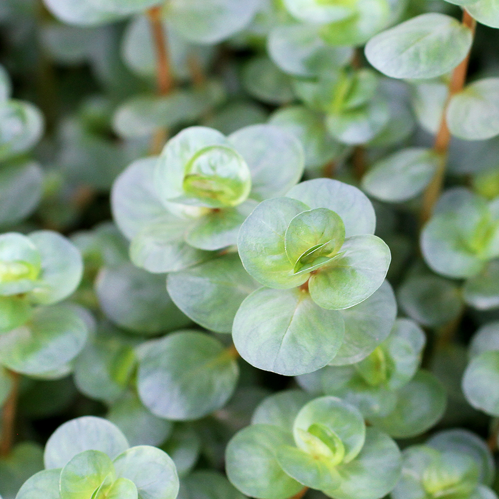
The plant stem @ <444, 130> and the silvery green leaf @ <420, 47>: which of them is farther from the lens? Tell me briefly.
The more distant is the plant stem.

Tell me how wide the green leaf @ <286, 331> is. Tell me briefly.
It measures about 1.6 centimetres.

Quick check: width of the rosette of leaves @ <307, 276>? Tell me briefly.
About 2.9 centimetres, judging by the image.

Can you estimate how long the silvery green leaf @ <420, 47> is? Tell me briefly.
1.7 centimetres, roughly.

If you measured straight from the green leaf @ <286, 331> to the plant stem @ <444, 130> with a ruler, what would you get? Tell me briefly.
About 6.0 centimetres apart.

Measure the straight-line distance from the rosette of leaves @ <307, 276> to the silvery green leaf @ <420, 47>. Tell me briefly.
Close to 4.1 centimetres.

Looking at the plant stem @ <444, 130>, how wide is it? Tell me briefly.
Approximately 0.2 centimetres.

